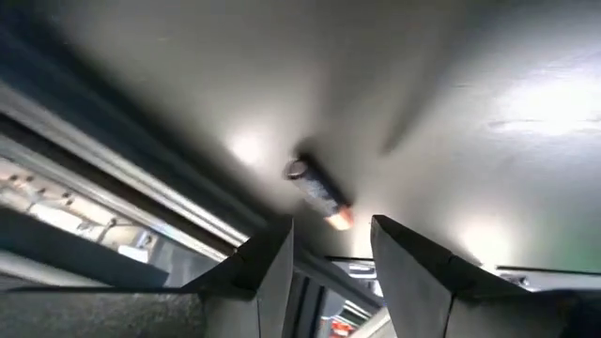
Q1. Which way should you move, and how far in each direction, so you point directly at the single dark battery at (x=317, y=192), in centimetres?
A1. left: 0.5 cm and up: 0.8 cm

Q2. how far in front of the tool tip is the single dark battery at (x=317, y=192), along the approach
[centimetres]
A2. 1.0 cm

